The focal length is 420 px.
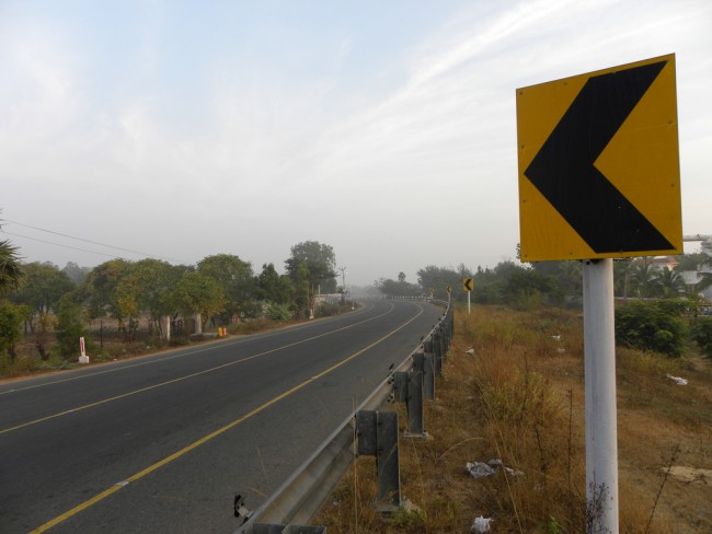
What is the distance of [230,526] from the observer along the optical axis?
3.70 meters

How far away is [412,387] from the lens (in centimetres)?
498

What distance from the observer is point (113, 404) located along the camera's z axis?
8406 millimetres

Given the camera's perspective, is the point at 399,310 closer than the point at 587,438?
No

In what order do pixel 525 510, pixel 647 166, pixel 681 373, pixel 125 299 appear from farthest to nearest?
pixel 125 299
pixel 681 373
pixel 525 510
pixel 647 166

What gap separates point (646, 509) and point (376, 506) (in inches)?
80.4

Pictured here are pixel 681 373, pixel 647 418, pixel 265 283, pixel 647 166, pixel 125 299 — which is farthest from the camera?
pixel 265 283

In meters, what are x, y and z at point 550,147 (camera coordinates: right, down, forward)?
(0.95, -0.59, 2.08)

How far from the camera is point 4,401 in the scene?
9.66 metres

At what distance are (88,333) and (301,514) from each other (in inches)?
971

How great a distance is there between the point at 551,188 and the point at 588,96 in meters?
0.46

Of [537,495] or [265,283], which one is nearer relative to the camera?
[537,495]

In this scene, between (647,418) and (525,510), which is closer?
(525,510)

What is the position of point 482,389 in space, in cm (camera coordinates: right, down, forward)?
(192, 185, 644)

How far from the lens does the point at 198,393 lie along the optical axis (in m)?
9.00

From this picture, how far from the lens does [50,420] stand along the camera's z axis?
7.41m

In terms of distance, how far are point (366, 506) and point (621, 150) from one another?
10.1 feet

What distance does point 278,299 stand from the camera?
1601 inches

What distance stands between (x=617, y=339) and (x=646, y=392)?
592 cm

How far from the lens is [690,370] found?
36.4 feet

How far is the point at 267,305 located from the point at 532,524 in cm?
3544

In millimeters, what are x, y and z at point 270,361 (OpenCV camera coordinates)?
(-2645, 2915, 13047)

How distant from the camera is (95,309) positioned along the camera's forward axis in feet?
127
